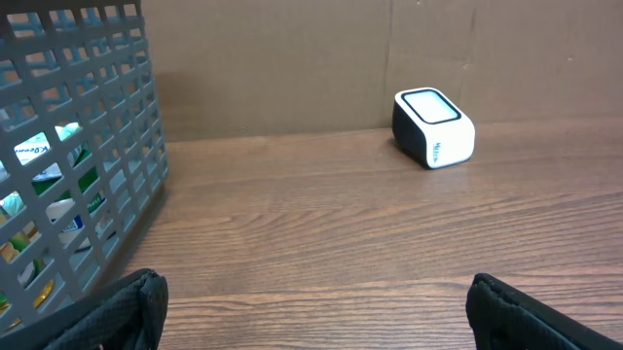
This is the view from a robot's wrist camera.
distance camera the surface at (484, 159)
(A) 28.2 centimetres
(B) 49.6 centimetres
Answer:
(B) 49.6 centimetres
